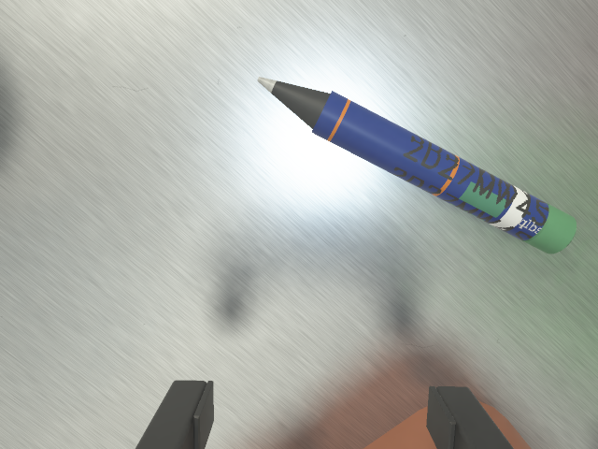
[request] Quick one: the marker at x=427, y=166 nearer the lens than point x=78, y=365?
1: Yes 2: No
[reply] 1
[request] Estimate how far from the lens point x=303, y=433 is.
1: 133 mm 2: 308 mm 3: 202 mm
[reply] 3
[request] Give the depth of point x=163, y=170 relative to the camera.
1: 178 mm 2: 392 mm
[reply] 1
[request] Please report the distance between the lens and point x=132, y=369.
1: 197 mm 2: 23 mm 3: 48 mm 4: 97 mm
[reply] 1
